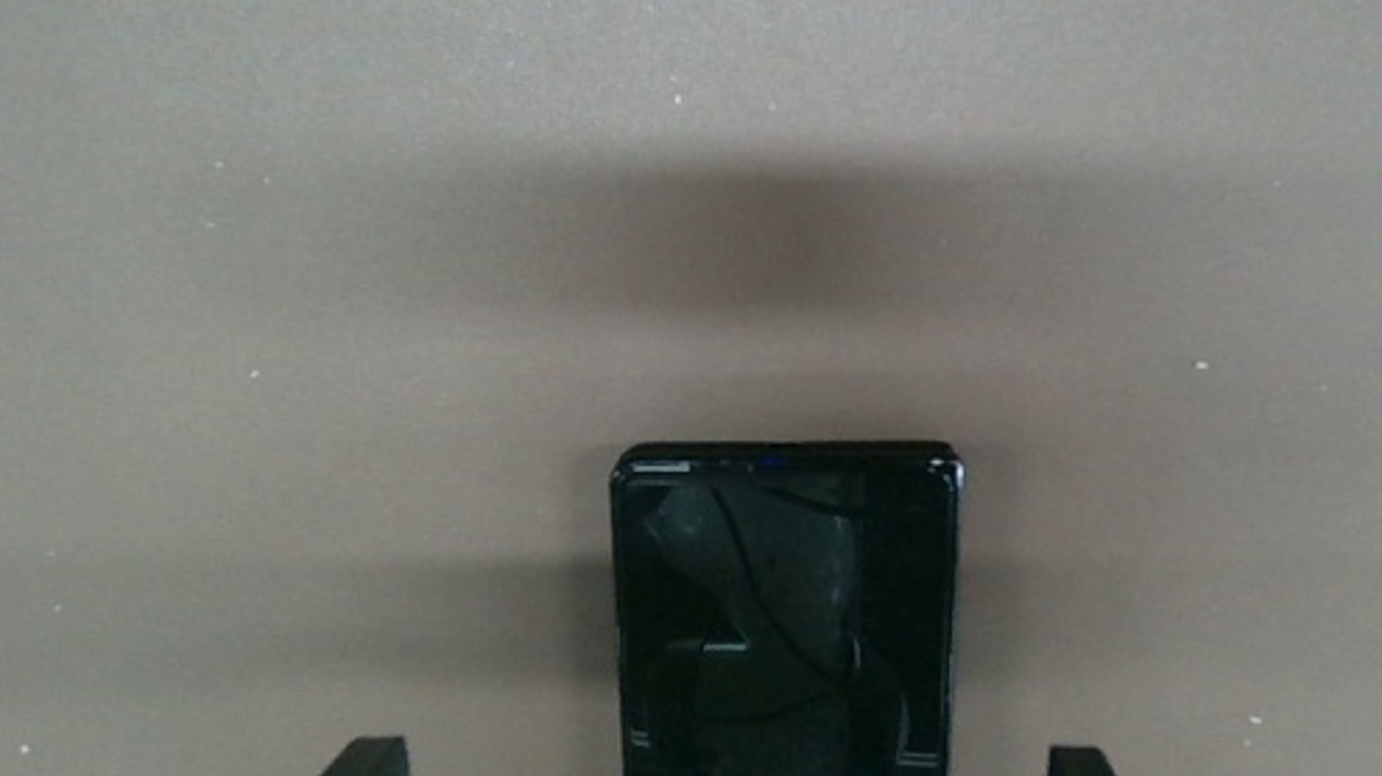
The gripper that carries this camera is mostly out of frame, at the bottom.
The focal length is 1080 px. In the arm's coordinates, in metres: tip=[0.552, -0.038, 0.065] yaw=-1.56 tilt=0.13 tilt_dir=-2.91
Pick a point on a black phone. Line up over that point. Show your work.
Black phone: pixel (783, 570)
Going straight down, the gripper lands at: (747, 600)
Offset right in the picture ≈ 0.007 m
Offset up in the picture ≈ 0.006 m
Picture right, in the arm's axes = (cos(yaw), sin(yaw)) = (cos(-1.56), sin(-1.56)) = (0.011, -1.000)
Picture up, in the arm's axes = (-sin(yaw), cos(yaw)) = (1.000, 0.011)
Move = offset right · picture right + offset up · picture up = 0.007 · (0.011, -1.000) + 0.006 · (1.000, 0.011) = (0.006, -0.007) m
Target = tip + move = (0.552, -0.038) + (0.006, -0.007) = (0.558, -0.045) m
Distance to move = √(0.006² + (-0.007)²) = 0.009 m
Lined up already (within 0.02 m)? 0.009 < 0.02, so yes
